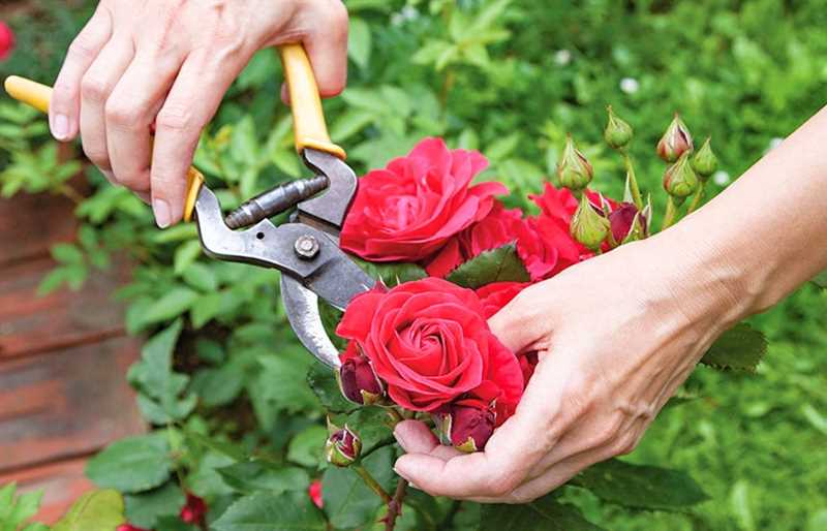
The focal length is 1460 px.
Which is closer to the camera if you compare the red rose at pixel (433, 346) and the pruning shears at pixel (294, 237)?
red rose
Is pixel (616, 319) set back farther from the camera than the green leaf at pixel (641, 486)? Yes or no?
no
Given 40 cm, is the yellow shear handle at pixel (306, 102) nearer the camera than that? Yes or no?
no
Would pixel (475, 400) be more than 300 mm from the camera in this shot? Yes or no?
yes
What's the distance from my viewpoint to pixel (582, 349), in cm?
60.8
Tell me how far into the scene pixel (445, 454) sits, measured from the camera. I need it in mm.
631
